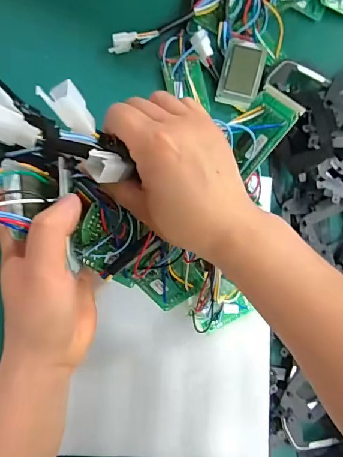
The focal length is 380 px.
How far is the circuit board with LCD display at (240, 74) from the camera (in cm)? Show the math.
Endpoints: (250, 41), (234, 107)
Physical size ~ 8.4 cm
Size in pixels = sqrt((250 - 234)**2 + (107 - 41)**2) = 68 px
Distance = focal length * physical size / size in pixels = 380 * 8.4 / 68 = 46.9 cm
